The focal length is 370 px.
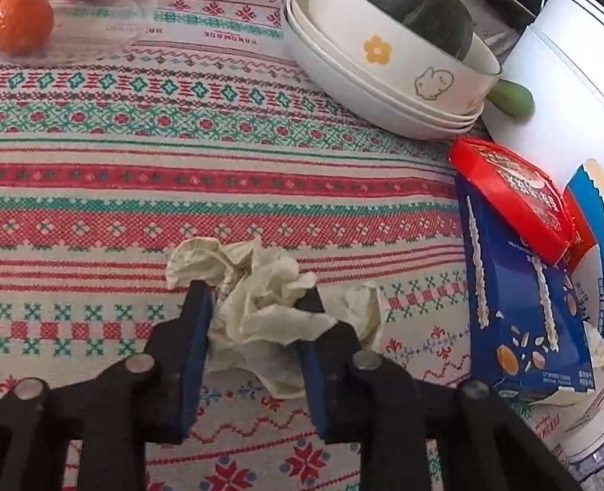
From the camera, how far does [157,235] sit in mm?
137

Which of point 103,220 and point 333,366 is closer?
point 333,366

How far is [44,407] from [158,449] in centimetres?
5.1

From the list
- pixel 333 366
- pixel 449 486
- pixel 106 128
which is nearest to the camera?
pixel 449 486

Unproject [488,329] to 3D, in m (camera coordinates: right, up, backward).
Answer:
(0.093, -0.043, -0.163)

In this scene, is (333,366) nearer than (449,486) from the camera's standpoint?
No

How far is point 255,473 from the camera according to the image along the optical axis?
10.8cm

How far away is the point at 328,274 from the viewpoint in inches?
6.43

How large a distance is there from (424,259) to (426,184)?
0.197 feet

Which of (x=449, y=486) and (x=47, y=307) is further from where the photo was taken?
(x=47, y=307)

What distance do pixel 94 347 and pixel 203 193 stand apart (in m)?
0.082

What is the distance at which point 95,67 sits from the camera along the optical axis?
168mm

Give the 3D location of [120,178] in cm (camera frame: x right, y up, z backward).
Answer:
(-7.7, 2.7, -14.2)

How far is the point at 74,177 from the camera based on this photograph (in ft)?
0.432

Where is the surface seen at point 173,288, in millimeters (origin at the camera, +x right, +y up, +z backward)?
(-46, -17, -129)

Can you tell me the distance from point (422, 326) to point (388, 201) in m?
0.074

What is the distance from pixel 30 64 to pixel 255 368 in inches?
7.86

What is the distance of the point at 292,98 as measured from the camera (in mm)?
224

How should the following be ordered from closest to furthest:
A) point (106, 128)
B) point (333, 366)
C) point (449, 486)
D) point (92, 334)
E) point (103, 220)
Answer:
point (449, 486) < point (333, 366) < point (92, 334) < point (103, 220) < point (106, 128)

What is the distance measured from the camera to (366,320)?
0.438ft

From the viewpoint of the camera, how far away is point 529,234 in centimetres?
18.9

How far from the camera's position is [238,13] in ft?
0.859

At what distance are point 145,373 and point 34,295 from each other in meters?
0.064
